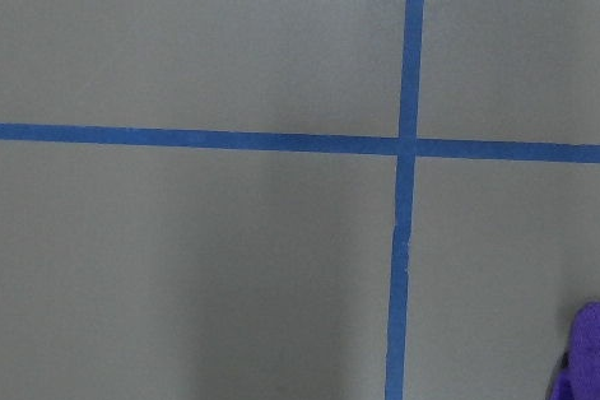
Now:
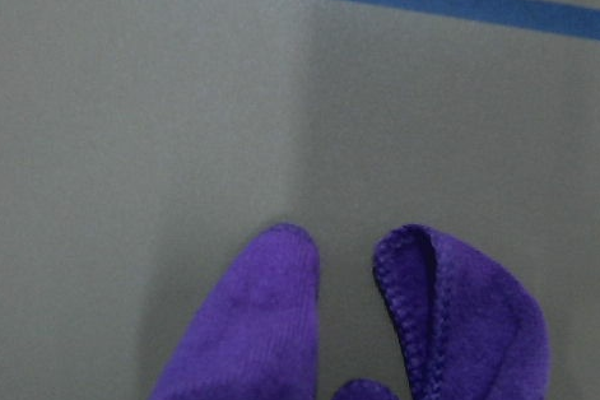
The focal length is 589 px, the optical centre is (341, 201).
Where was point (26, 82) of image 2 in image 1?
[441, 229]
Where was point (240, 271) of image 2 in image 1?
[583, 326]
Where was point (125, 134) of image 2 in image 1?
[499, 252]
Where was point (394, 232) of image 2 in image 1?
out of view
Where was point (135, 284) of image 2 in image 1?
[514, 335]
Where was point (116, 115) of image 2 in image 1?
[493, 242]
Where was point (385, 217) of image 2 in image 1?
out of view
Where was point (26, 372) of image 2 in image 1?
[460, 387]
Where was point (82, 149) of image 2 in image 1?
[476, 263]
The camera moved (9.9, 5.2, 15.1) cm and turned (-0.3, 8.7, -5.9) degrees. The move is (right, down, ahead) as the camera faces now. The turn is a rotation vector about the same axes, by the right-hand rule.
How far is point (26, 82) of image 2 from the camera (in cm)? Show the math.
In image 1: (441, 229)
Lens distortion: small
Corrected for the turn = (441, 229) rotated by (0.3, -8.7, 5.9) degrees = (348, 231)
Disparity in x = 348 - 26 = 322 px
Pixels from centre = 348 - 341 = 7 px
Depth = (focal length · move right - pixels from centre · move ahead) / disparity = (589 · 9.9 - 7 · 15.1) / 322 = (5831.1 - 105.7) / 322 = 5725.4 / 322 = 17.8 cm
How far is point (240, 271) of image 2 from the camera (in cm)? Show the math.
In image 1: (583, 326)
Lens distortion: small
Corrected for the turn = (583, 326) rotated by (0.3, -8.7, 5.9) degrees = (471, 336)
Disparity in x = 471 - 240 = 231 px
Pixels from centre = 471 - 341 = 130 px
Depth = (focal length · move right - pixels from centre · move ahead) / disparity = (589 · 9.9 - 130 · 15.1) / 231 = (5831.1 - 1963) / 231 = 3868.1 / 231 = 16.7 cm
